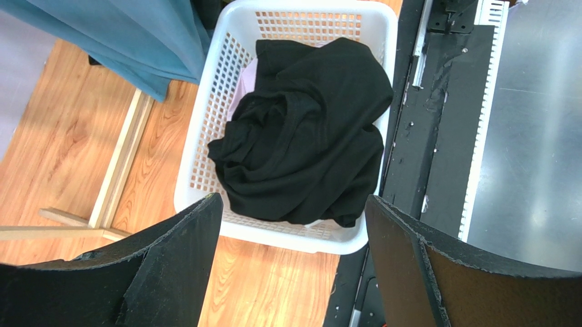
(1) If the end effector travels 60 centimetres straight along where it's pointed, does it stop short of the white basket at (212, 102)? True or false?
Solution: False.
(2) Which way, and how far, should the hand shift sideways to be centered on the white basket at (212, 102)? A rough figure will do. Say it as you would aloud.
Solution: Left by thirteen centimetres.
